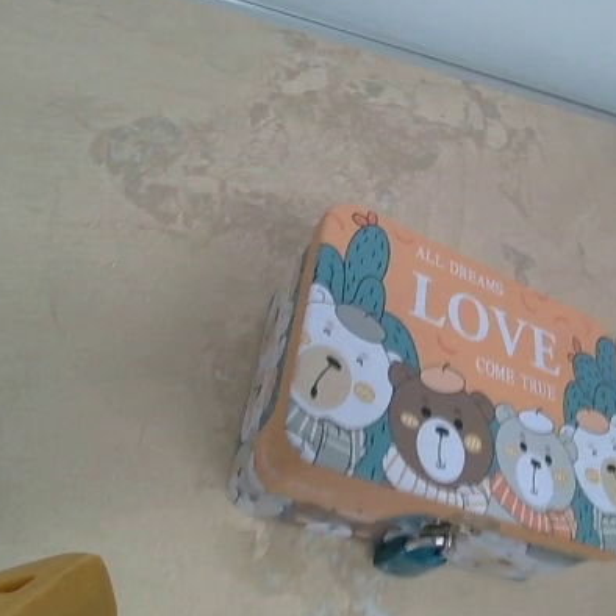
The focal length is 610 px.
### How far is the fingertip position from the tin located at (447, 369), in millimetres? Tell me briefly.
approx 170 millimeters

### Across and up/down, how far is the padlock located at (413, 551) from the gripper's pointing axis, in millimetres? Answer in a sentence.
You'd move 7 millimeters to the right and 123 millimeters down.

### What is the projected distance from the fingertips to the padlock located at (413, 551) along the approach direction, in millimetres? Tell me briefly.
Still 131 millimeters.

